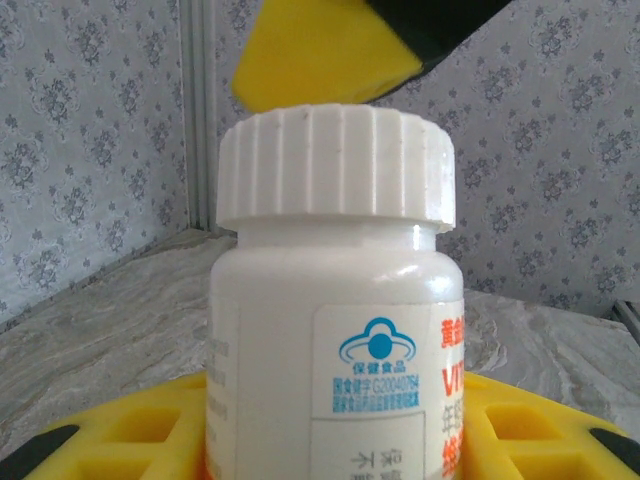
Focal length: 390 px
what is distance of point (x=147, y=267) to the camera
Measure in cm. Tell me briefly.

Maybe 57.1 cm.

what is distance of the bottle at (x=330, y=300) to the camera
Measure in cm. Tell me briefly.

Maybe 5.0 cm.

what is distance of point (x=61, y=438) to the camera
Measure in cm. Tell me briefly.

Maybe 6.0 cm.

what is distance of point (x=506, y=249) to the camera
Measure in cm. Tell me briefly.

Maybe 63.4 cm.

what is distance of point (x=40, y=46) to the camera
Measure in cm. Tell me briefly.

Maybe 42.7 cm.

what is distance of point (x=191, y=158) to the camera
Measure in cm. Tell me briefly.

Maybe 71.1 cm.

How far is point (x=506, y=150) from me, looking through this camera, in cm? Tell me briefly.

About 58.4 cm.

